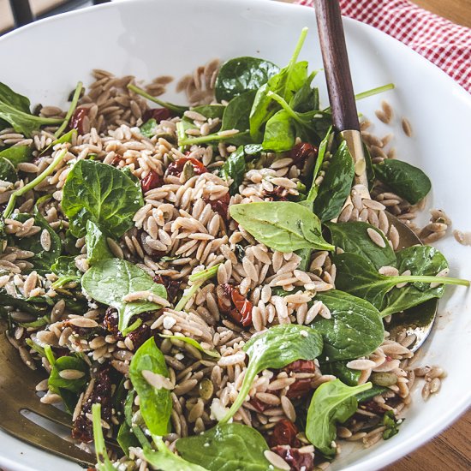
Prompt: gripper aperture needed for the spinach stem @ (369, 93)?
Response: 0.4 centimeters

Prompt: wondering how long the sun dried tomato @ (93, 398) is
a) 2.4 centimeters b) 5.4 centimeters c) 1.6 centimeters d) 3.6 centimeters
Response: d)

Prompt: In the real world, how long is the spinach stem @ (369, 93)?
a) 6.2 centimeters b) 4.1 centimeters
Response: b)

